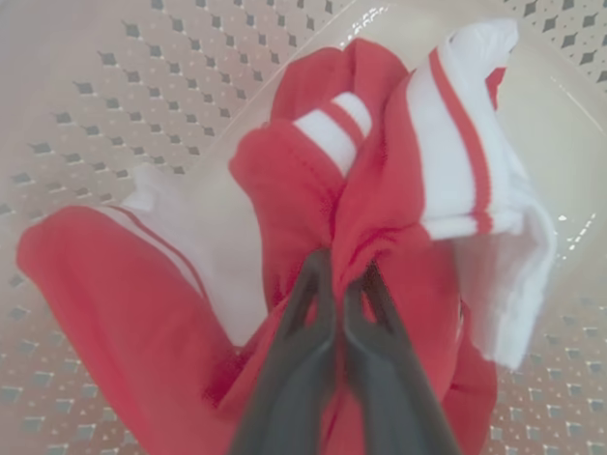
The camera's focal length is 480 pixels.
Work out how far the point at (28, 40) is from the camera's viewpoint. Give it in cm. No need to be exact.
14 cm
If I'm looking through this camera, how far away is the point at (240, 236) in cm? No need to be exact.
25 cm
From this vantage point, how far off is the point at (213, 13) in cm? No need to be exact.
18 cm
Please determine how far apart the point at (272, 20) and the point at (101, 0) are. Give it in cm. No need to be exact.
8 cm
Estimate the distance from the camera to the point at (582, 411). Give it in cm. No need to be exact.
17 cm
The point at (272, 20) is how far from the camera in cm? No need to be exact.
21 cm
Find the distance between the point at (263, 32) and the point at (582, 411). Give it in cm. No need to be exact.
20 cm
